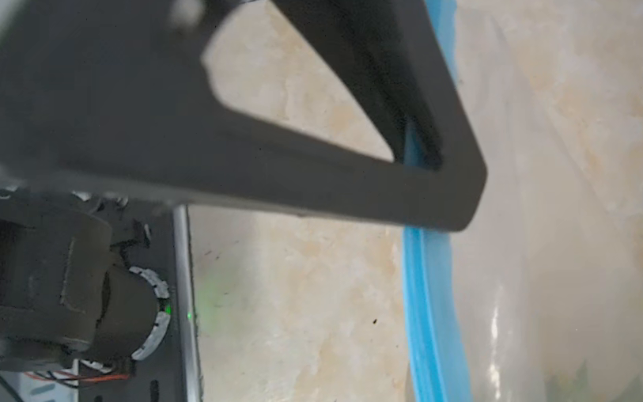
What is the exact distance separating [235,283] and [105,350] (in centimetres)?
8.9

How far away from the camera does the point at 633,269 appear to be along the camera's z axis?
1.116 ft

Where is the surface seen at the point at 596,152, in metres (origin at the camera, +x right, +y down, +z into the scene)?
(0.213, -0.036, 0.376)

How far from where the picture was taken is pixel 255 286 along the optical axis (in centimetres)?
42.9

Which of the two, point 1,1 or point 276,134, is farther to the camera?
point 276,134

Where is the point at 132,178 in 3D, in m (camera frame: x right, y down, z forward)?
(-0.018, -0.002, 0.062)

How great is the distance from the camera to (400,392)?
1.213ft

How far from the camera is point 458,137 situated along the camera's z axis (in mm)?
97

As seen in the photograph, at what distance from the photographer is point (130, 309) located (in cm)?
40.3

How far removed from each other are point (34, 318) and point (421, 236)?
26.4 cm

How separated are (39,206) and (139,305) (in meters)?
0.109

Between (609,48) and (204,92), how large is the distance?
43.2cm

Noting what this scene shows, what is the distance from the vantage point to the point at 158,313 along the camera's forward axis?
1.395 ft

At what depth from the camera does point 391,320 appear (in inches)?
15.25

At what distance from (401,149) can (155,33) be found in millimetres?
52

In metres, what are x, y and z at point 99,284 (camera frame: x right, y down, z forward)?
(-0.117, 0.044, 0.342)

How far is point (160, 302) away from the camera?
0.433m

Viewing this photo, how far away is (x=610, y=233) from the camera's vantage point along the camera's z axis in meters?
0.354

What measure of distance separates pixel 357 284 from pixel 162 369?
0.145 m
